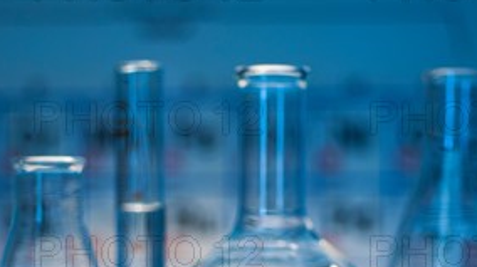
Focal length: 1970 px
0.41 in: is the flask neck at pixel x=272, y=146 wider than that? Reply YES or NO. YES
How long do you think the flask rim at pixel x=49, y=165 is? 1.1 in
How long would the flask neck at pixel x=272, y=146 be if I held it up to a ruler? 2.5 in
